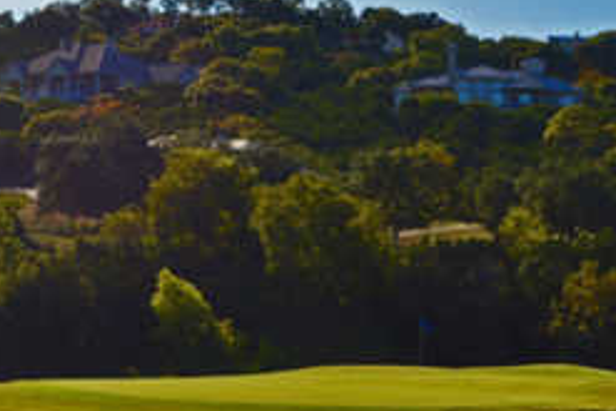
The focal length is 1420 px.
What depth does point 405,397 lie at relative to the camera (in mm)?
47438

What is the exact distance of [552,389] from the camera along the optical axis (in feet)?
163

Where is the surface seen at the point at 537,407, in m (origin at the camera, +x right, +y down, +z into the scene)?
(7.25, 6.43, 45.66)

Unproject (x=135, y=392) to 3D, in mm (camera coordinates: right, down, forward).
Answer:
(-5968, 6509, 48860)

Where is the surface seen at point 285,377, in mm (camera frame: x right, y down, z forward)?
(-854, 6594, 54261)

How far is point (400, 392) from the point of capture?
48.8m

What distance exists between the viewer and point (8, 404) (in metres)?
47.5

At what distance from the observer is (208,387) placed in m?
50.4

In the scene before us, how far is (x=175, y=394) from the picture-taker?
158ft

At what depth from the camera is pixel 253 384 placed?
51.3 m

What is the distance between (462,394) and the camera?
158 ft

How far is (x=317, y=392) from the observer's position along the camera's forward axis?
4866cm
